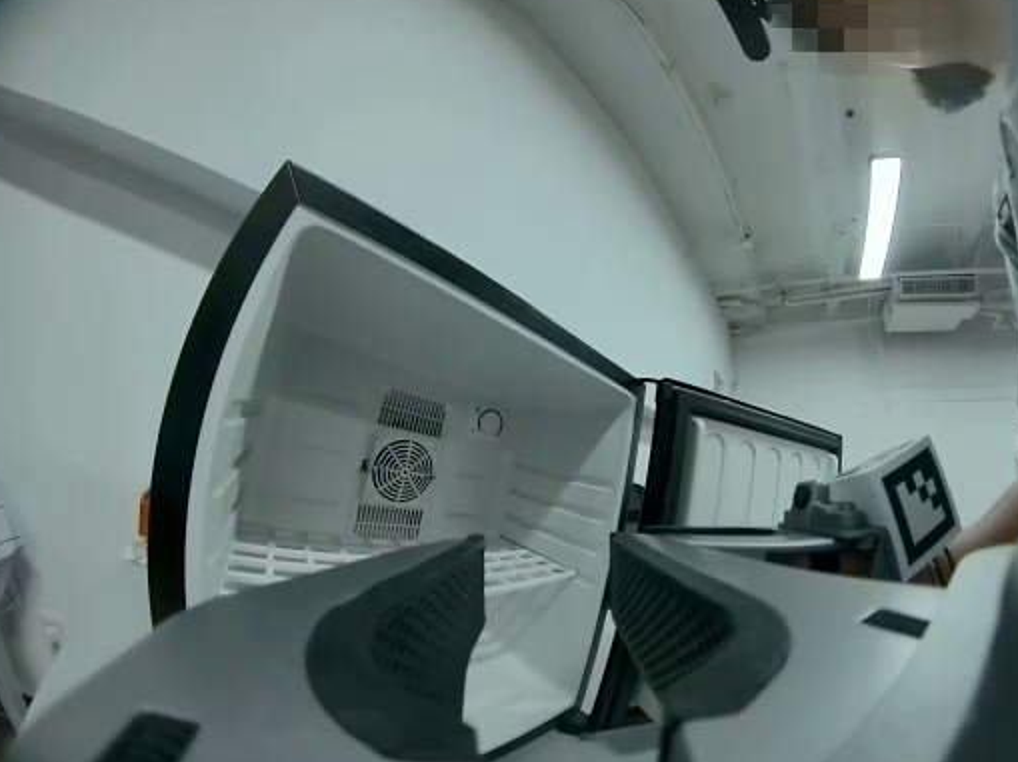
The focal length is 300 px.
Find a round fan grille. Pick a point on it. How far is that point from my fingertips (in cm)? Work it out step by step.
Where the fingertips would meet: pixel (570, 528), depth: about 11.0 cm
Round fan grille: pixel (397, 469), depth: about 36.2 cm
Forward = object depth - fingertip depth = 36.2 - 11.0 = 25.2 cm
Right of the fingertips: about -20.5 cm
Down from the fingertips: about 5.0 cm
Total distance = sqrt(forward^2 + right^2 + down^2) = sqrt(25.2^2 + (-20.5)^2 + 5.0^2) = 32.9 cm
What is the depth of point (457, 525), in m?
0.42
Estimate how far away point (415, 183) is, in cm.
71.2
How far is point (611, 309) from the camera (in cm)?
141.8
